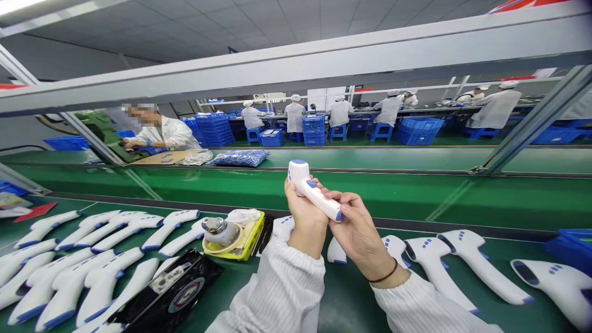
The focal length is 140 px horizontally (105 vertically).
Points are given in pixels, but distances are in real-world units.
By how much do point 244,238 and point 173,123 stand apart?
5.156 ft

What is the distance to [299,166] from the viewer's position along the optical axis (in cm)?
26.3

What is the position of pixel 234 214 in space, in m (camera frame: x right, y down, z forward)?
(-0.160, 0.178, 0.416)

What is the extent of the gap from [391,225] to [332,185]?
0.446 metres

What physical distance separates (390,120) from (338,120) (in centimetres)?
111.0

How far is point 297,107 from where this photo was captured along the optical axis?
10.878 feet

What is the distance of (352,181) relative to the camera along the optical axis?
0.802 meters

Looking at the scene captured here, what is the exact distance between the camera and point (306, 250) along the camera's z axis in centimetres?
21.2

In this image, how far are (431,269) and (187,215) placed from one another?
0.651 metres

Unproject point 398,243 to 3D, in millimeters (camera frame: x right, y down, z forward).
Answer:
(250, 230, 330)

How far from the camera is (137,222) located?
463 mm

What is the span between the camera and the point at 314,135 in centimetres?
328.1

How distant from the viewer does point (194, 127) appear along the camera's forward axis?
3.912 metres

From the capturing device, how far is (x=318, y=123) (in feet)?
10.141

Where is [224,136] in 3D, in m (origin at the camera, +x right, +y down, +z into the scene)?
(-1.909, -1.213, 4.173)

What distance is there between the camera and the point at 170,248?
37.3 cm
